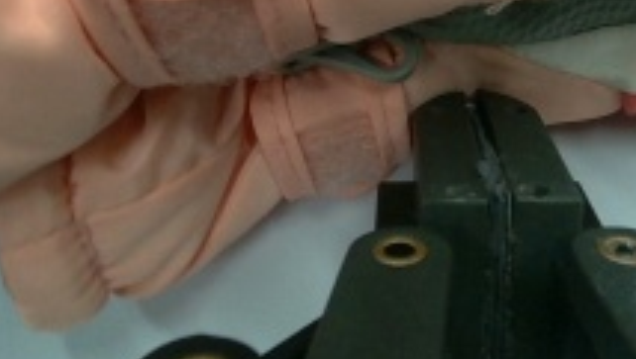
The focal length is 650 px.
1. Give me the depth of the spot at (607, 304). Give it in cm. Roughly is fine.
From the lens, the spot at (607, 304) is about 6 cm away.
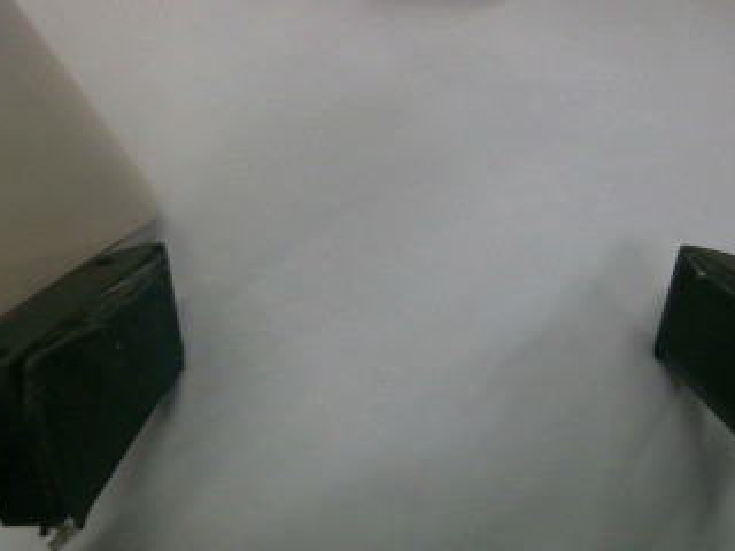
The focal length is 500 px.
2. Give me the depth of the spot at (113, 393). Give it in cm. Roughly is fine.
From the lens, the spot at (113, 393) is about 7 cm away.
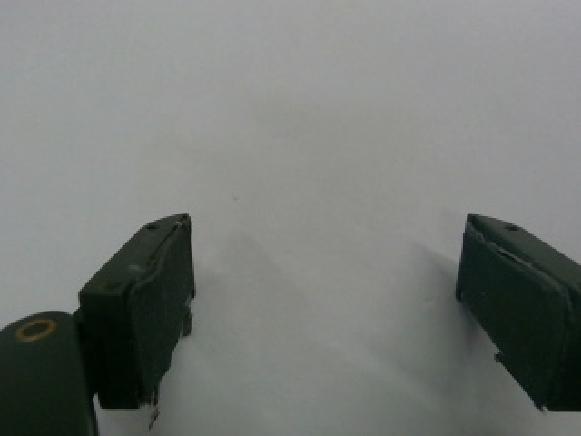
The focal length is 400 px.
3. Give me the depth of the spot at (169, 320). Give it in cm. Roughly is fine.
From the lens, the spot at (169, 320) is about 8 cm away.
